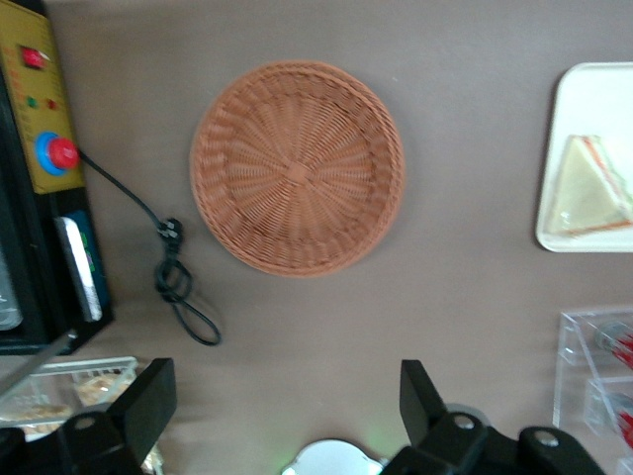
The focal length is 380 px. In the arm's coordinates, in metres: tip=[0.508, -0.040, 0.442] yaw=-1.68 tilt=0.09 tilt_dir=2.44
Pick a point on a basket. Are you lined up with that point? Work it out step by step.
Basket: at (298, 158)
Going straight down, the gripper lands at: (323, 210)
Offset right in the picture ≈ -0.036 m
Offset up in the picture ≈ 0.075 m
Picture right, in the arm's axes = (cos(yaw), sin(yaw)) = (cos(-1.68), sin(-1.68)) = (-0.109, -0.994)
Picture up, in the arm's axes = (-sin(yaw), cos(yaw)) = (0.994, -0.109)
Move = offset right · picture right + offset up · picture up = -0.036 · (-0.109, -0.994) + 0.075 · (0.994, -0.109) = (0.078, 0.028) m
Goal = tip + move = (0.508, -0.040) + (0.078, 0.028) = (0.586, -0.012) m
Length of the move = √(0.078² + 0.028²) = 0.083 m
Lined up (within 0.02 m)? 0.083 ≥ 0.02, so no
